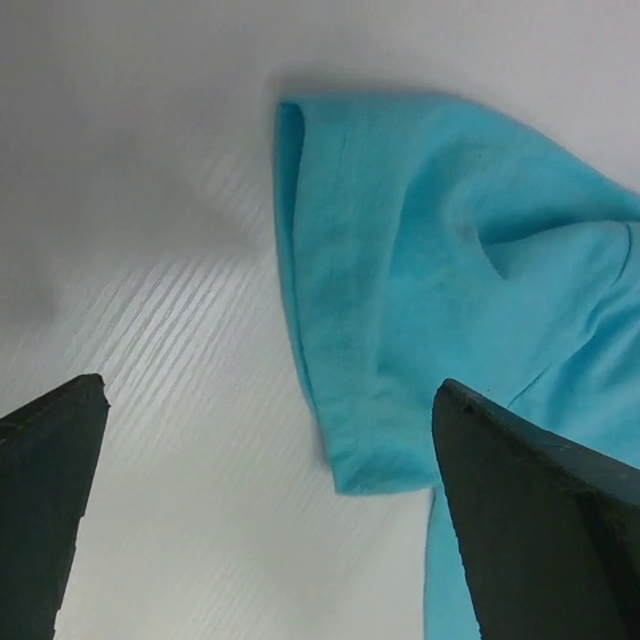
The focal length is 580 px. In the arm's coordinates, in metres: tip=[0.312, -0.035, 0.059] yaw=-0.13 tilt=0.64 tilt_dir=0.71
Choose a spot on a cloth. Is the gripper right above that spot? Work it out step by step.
Cloth: at (483, 270)
Where the gripper would land: (202, 331)
Offset right in the picture ≈ 0.107 m
Offset up in the picture ≈ 0.010 m
Picture right, in the arm's axes = (cos(yaw), sin(yaw)) = (cos(-0.13), sin(-0.13)) = (0.992, -0.130)
Picture up, in the arm's axes = (-sin(yaw), cos(yaw)) = (0.130, 0.992)
Move = offset right × picture right + offset up × picture up = 0.107 × (0.992, -0.130) + 0.010 × (0.130, 0.992) = (0.107, -0.004) m
New position = tip + move = (0.312, -0.035) + (0.107, -0.004) = (0.419, -0.039) m
Length of the move = √(0.107² + (-0.004)²) = 0.107 m
Lined up (within 0.02 m)? 0.107 ≥ 0.02, so no
